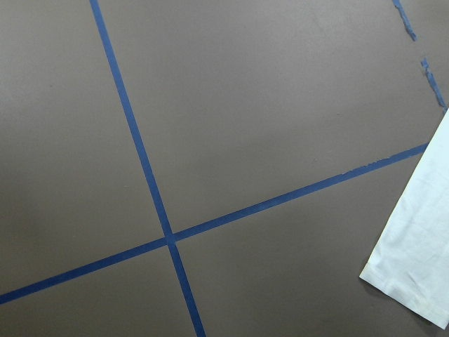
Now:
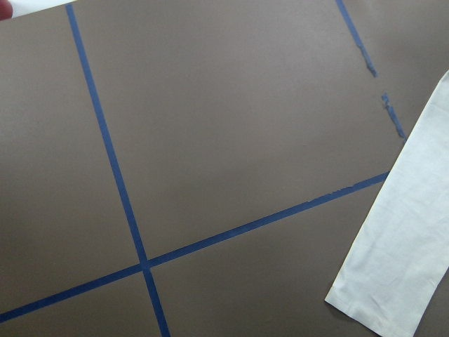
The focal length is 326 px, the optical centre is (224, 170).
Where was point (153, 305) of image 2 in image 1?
[180, 281]
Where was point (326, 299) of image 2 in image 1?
[361, 276]
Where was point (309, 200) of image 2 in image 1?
[344, 172]
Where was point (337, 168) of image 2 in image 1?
[373, 138]
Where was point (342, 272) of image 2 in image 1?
[377, 248]
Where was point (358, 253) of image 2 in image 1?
[394, 228]
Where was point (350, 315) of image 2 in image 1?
[386, 293]
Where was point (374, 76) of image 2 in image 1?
[414, 39]
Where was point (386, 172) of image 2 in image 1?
[425, 143]
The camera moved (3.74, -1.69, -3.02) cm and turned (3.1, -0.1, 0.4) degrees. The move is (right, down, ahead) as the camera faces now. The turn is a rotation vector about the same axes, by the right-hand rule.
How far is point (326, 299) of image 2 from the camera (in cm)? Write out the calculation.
In image 1: (361, 276)
Lens distortion: small
With the camera's turn undone = (361, 276) rotated by (-3.1, 0.1, -0.4) degrees = (365, 295)
Disparity in x = 365 − 326 = 39 px
Pixels from centre = 365 − 224 = 141 px
Depth = (focal length × move right − pixels from centre × move ahead) / disparity = (326 × 3.74 − 141 × (-3.02)) / 39 = (1219.24 − (-425.82)) / 39 = 1645.06 / 39 = 42.2 cm
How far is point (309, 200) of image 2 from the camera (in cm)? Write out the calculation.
In image 1: (344, 172)
Lens distortion: small
With the camera's turn undone = (344, 172) rotated by (-3.1, 0.1, -0.4) degrees = (345, 189)
Disparity in x = 345 − 309 = 36 px
Pixels from centre = 345 − 224 = 121 px
Depth = (focal length × move right − pixels from centre × move ahead) / disparity = (326 × 3.74 − 121 × (-3.02)) / 36 = (1219.24 − (-365.42)) / 36 = 1584.66 / 36 = 44.0 cm
